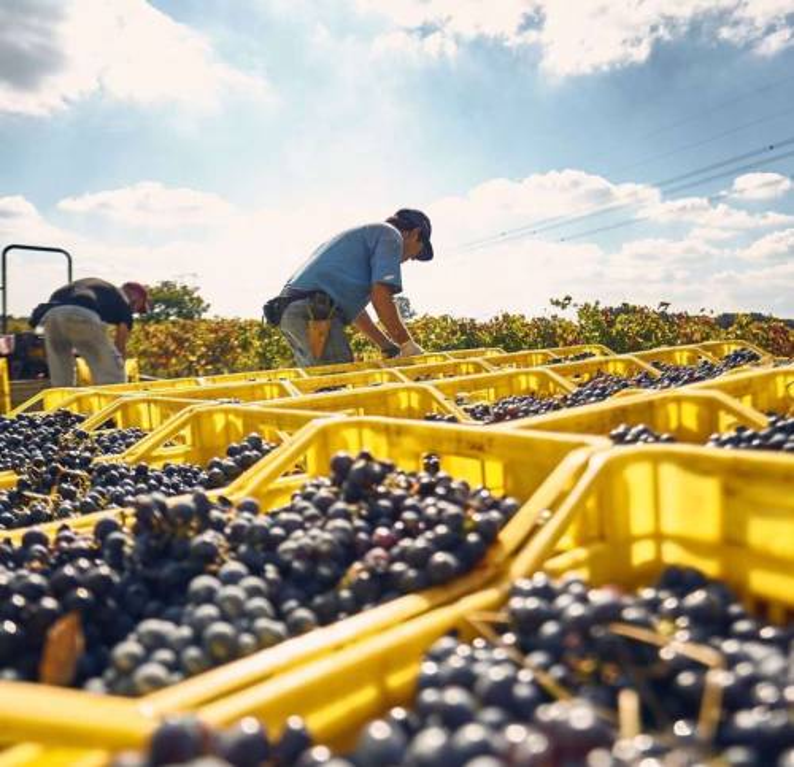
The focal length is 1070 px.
Of the crouching worker seen at (351, 291) and point (756, 462), the lower depth value goes to point (756, 462).
Between the black cap seen at (418, 224) and point (720, 489), the object deeper in the scene is the black cap seen at (418, 224).
Going straight from the black cap seen at (418, 224) to point (601, 610) covers 2.9 meters.
